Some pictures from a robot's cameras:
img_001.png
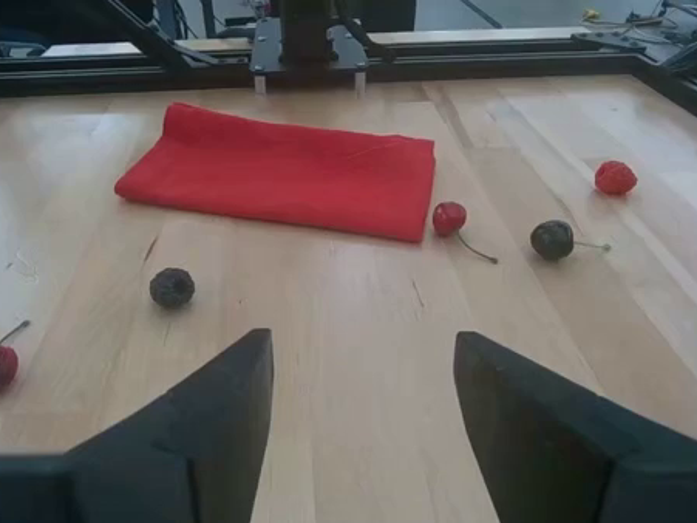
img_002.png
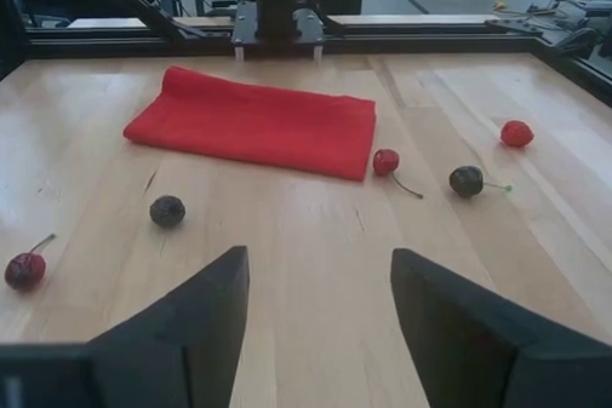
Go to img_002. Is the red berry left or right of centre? left
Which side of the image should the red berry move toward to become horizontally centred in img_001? left
